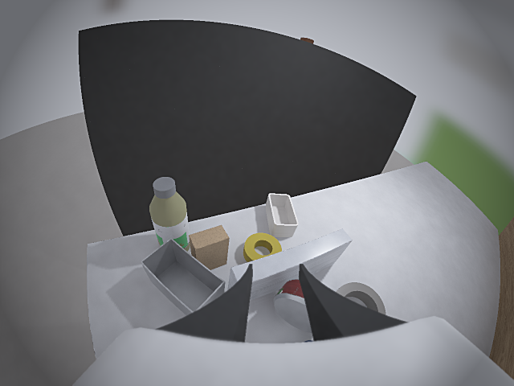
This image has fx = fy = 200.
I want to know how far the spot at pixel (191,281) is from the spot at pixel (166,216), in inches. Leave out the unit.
4.4
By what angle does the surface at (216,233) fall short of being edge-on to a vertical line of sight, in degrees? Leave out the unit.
90
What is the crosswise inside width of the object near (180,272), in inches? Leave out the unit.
2.1
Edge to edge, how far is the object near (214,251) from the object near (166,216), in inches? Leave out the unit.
0.8
